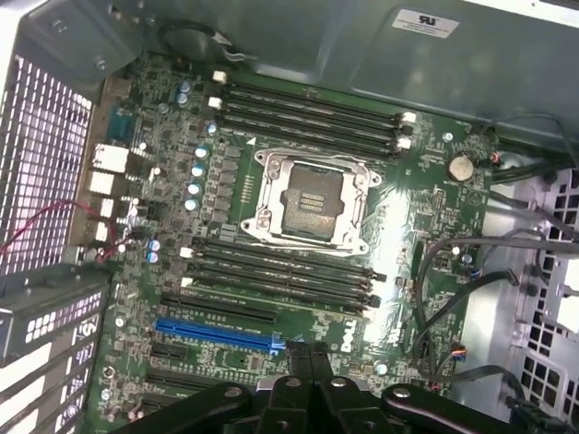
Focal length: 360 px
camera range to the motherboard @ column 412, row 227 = 30 cm
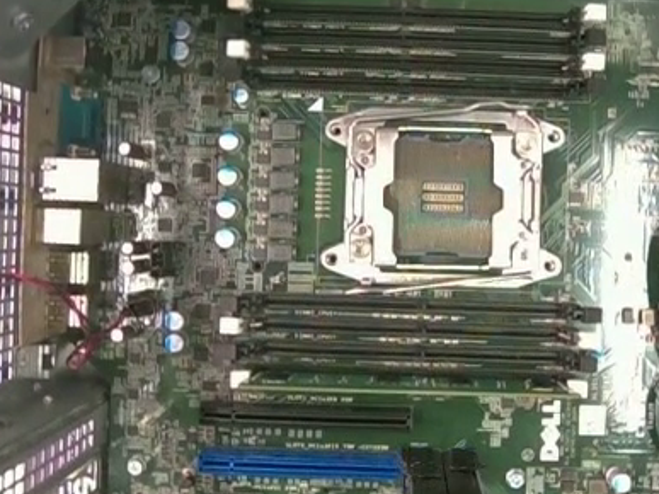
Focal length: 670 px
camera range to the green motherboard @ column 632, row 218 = 28 cm
